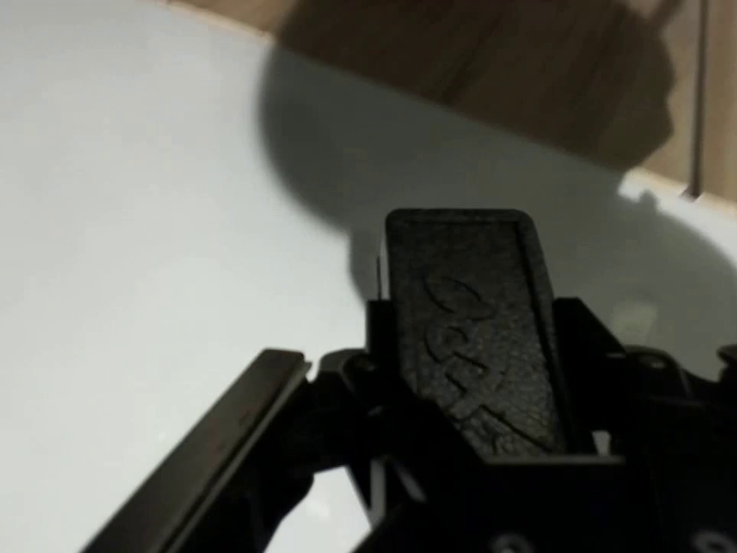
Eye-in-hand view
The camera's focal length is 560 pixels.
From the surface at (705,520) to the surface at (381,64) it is 40.4 centimeters.
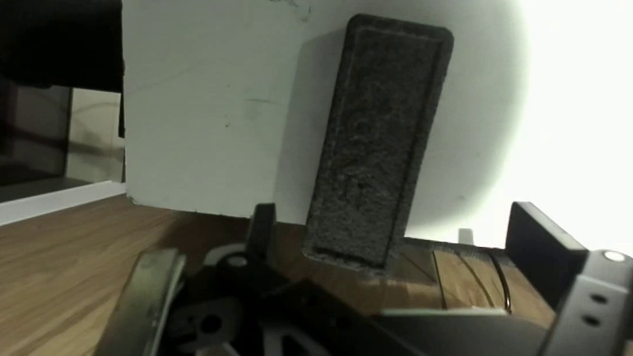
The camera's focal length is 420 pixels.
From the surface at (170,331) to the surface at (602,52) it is 21.6 centimeters.
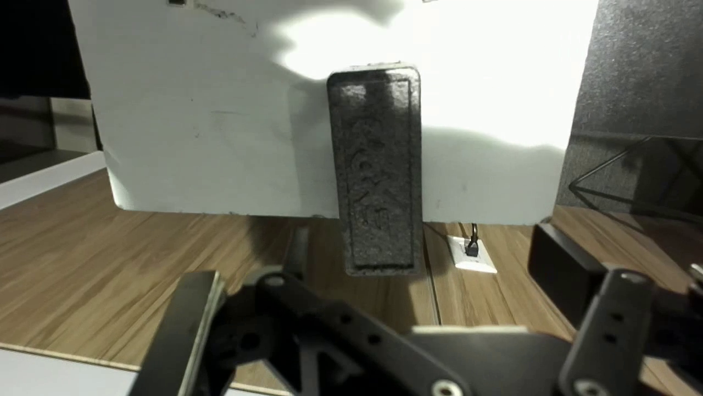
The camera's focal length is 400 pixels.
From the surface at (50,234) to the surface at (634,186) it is 149.0 centimeters.
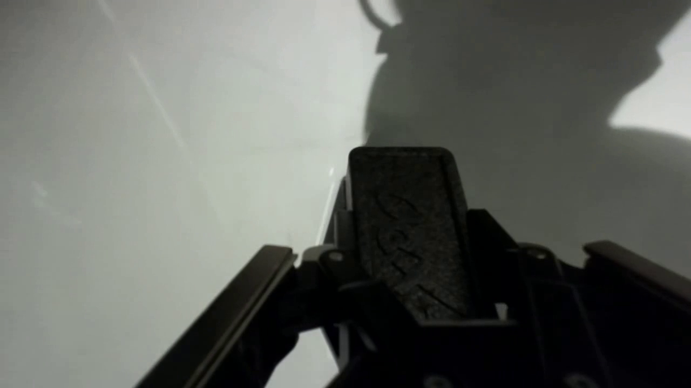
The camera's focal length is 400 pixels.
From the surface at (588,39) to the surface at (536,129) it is 7.2 centimeters.
